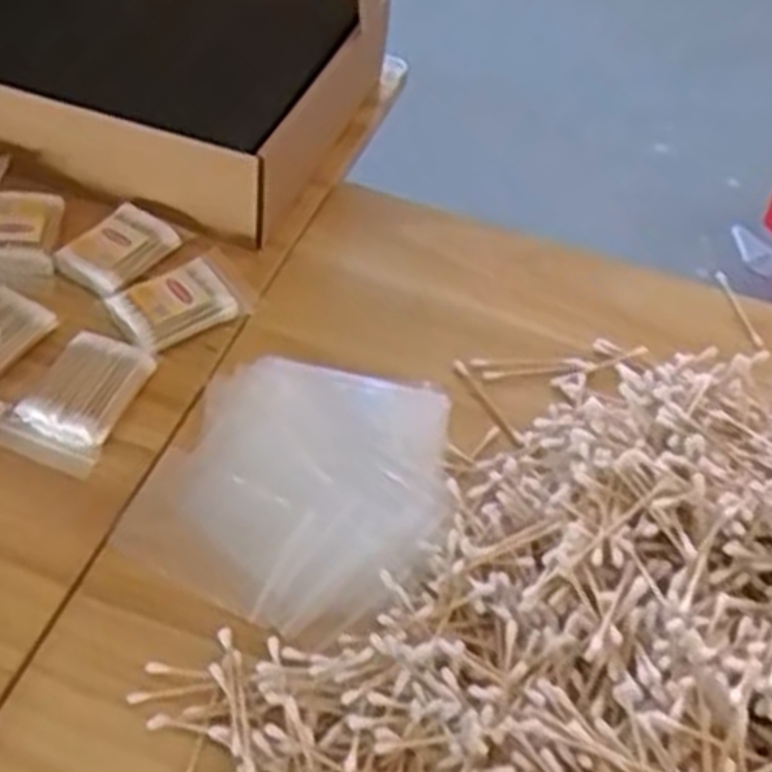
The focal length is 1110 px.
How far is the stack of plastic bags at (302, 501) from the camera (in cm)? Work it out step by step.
Edges: (381, 378), (241, 619)
True span ≈ 15.9 cm
Apparent span = sqrt((381 - 241)^2 + (619 - 378)^2) = 279 px
Depth = focal length * true span / apparent span = 1110 * 15.9 / 279 = 63.3 cm
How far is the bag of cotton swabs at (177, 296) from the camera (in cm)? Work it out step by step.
Edges: (120, 329), (236, 280)
True span ≈ 8.4 cm
Apparent span = sqrt((236 - 120)^2 + (329 - 280)^2) = 126 px
Depth = focal length * true span / apparent span = 1110 * 8.4 / 126 = 74.0 cm
